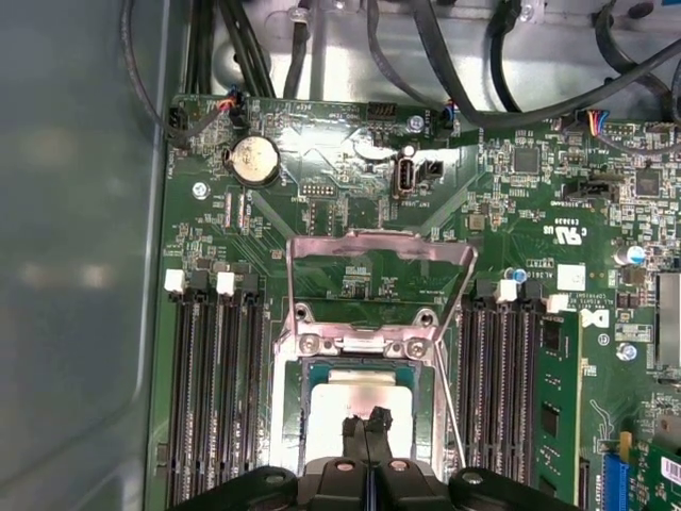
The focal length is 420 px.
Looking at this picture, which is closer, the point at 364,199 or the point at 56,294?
the point at 56,294

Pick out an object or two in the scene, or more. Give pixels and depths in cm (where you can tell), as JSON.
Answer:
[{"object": "cpu", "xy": [347, 414]}, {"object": "motherboard socket", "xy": [289, 405], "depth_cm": 18.4}]

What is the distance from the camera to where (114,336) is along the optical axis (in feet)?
0.509

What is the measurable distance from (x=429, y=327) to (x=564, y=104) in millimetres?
115

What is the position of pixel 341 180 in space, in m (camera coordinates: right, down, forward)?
(0.001, -0.037, 0.191)

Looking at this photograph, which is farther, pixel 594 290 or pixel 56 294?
pixel 594 290

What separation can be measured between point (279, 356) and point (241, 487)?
91mm

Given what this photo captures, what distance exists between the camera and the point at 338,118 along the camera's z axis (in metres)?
0.192

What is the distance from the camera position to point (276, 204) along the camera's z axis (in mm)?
189

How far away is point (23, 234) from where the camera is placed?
0.105 metres

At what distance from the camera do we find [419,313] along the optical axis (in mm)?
189

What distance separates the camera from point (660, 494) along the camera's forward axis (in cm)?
16.2

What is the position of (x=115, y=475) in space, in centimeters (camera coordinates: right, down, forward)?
(-8.7, 8.3, 16.1)

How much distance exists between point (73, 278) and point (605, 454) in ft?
0.745

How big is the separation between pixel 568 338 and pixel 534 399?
3.7 cm

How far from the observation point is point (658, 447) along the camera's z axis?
0.538 ft

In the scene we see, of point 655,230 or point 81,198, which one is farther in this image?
point 655,230

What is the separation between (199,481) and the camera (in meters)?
0.180
